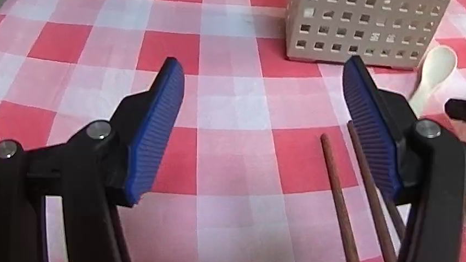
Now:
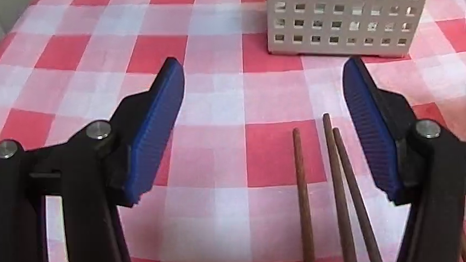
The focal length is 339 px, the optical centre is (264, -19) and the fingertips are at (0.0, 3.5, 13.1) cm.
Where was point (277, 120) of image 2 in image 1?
[295, 126]
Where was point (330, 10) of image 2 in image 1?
[356, 20]
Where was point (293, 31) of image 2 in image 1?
[316, 38]
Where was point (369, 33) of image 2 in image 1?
[387, 44]
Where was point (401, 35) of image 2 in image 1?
[415, 49]
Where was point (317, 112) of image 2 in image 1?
[339, 120]
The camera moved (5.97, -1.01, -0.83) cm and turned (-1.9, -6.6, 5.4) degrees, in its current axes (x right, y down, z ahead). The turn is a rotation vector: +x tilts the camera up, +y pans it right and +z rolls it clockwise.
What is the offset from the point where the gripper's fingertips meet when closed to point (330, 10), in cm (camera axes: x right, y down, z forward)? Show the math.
Same point in image 1: (356, 20)
Lens distortion: small
Corrected for the turn = (356, 20) rotated by (1.9, 6.6, -5.4) degrees = (402, -1)
Parallax in x = 402 - 330 = 72 px
Pixels from centre = 402 - 264 = 138 px
Depth = (focal length · move right - pixels from centre · move ahead) / parallax = (339 · 5.97 - 138 · (-0.83)) / 72 = (2023.83 - (-114.54)) / 72 = 2138.37 / 72 = 29.7 cm
Right of the camera = (x - centre x) · depth / focal length = (330 - 264) · 29.7 / 339 = 5.8 cm
Down from the camera = (y - centre y) · depth / focal length = (10 - (-19)) · 29.7 / 339 = 2.5 cm
From the fingertips = (right, down, depth) - fingertips = (5.8, 2.5, 29.7) - (0.0, 3.5, 13.1) = (5.8, -1.0, 16.6) cm
Would the fingertips close on that exact spot? no
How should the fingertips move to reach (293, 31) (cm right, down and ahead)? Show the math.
Same point in image 1: (316, 38)
Lens distortion: small
Corrected for the turn = (316, 38) rotated by (1.9, 6.6, -5.4) degrees = (361, 21)
Parallax in x = 361 - 293 = 68 px
Pixels from centre = 361 - 264 = 97 px
Depth = (focal length · move right - pixels from centre · move ahead) / parallax = (339 · 5.97 - 97 · (-0.83)) / 68 = (2023.83 - (-80.51)) / 68 = 2104.34 / 68 = 30.9 cm
Right of the camera ≈ 2.7 cm
Down from the camera ≈ 4.7 cm
From the fingertips = (right, down, depth) - fingertips = (2.7, 4.7, 30.9) - (0.0, 3.5, 13.1) = (2.7, 1.2, 17.8) cm
Would the fingertips close on that exact spot? no
